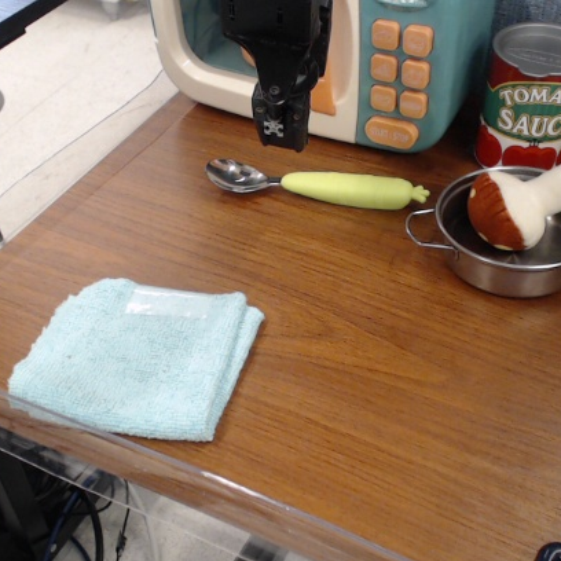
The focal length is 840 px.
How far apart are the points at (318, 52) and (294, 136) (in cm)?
5.9
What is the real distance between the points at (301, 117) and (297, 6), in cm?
5.8
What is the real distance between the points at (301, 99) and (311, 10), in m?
0.045
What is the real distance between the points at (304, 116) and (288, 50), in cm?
3.5
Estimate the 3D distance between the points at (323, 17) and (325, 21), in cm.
0.3
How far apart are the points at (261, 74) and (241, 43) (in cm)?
2.4
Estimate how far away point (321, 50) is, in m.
0.497
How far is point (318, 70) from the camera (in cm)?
51.3
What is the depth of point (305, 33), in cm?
43.0
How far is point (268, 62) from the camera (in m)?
0.435
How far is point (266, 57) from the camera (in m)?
0.436
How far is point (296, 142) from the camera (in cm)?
47.4
